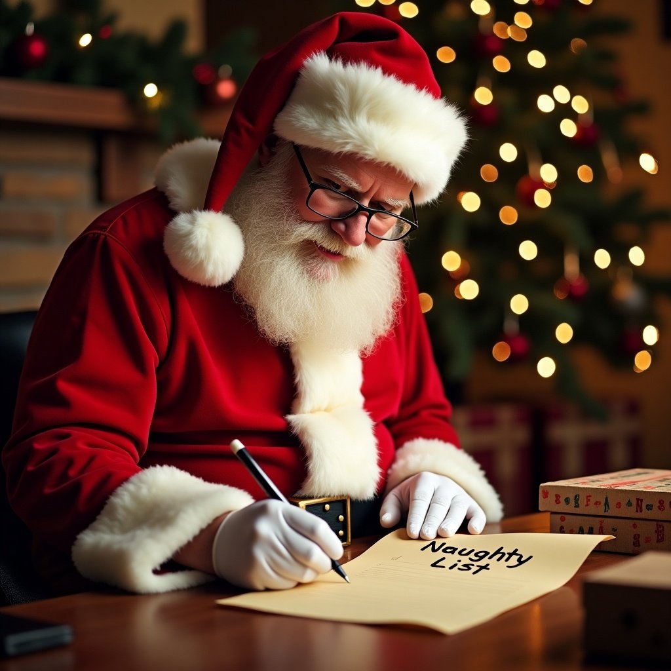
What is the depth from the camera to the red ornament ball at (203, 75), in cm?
289.5
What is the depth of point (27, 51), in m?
2.541
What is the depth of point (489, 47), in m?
3.158
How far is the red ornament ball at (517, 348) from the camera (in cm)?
312.9
